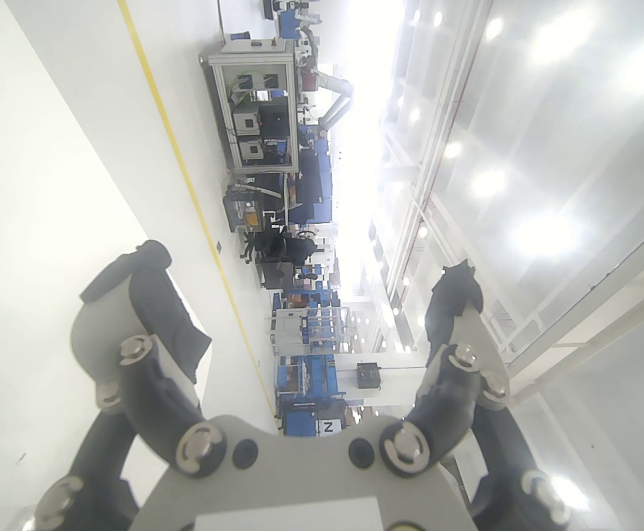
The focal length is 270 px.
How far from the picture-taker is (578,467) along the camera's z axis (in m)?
3.982

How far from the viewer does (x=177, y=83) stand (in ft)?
6.868

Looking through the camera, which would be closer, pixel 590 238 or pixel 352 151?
pixel 590 238

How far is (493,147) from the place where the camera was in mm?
4462

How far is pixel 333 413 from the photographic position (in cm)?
622.1

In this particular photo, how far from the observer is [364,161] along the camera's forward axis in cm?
624.6

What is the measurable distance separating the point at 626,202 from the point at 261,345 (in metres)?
5.127

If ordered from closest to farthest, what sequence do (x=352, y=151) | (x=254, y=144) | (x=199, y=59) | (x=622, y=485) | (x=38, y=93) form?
1. (x=38, y=93)
2. (x=199, y=59)
3. (x=254, y=144)
4. (x=622, y=485)
5. (x=352, y=151)

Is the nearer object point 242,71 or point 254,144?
point 242,71

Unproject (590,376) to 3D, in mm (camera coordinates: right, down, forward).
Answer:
(3694, 1527, 3932)

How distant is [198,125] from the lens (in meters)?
2.461

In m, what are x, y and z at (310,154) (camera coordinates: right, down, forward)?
(-0.165, -1.450, 3.477)

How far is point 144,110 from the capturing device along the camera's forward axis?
5.460 ft

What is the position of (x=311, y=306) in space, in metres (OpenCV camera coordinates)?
(-0.269, 0.994, 6.638)

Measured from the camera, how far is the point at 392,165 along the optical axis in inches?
257.49

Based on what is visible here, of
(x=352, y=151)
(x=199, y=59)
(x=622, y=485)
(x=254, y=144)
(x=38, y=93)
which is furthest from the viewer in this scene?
(x=352, y=151)

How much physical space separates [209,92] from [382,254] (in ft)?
18.485

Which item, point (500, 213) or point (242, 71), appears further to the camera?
point (500, 213)

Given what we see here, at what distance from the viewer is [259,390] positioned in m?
4.571

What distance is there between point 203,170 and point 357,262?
486.0cm

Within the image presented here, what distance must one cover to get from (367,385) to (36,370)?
6829 millimetres

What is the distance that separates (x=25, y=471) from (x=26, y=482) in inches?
0.50

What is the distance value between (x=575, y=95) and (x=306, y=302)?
5580 millimetres
